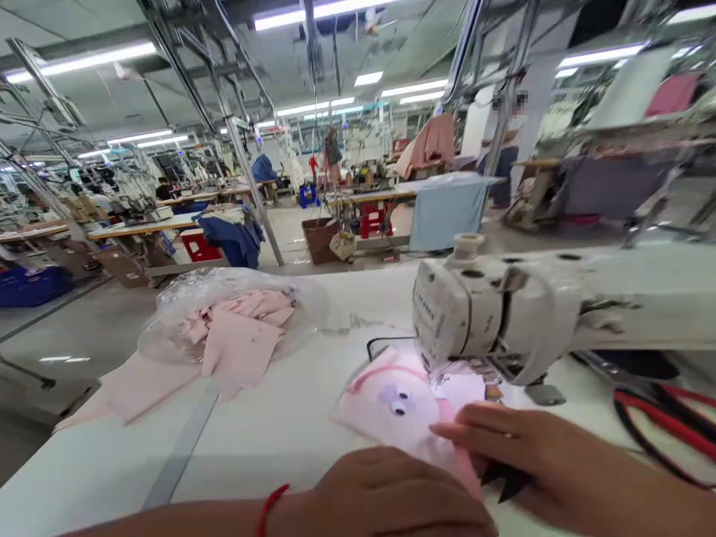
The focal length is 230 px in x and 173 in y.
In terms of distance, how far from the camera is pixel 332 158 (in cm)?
139.2

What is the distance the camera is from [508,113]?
1.667 meters

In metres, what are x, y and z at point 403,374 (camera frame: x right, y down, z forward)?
(0.054, 0.174, 0.309)

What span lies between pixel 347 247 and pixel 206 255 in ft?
5.688

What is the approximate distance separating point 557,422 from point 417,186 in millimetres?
1820

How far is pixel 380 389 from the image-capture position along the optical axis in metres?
0.289

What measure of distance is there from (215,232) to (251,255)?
33.6 centimetres

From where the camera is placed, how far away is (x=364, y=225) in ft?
7.500

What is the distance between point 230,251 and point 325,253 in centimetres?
78.2

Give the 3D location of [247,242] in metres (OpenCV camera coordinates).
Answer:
(-0.813, -0.256, 1.597)

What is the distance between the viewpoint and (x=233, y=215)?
1544 mm

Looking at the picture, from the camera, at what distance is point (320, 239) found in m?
1.934

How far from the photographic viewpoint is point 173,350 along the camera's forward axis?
0.321 m

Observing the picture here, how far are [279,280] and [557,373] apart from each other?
0.425m

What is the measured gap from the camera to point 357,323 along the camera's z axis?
39.9 cm

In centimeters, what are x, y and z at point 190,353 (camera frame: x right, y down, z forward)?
(-26.1, 17.7, 31.9)

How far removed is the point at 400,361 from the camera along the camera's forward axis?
320 millimetres
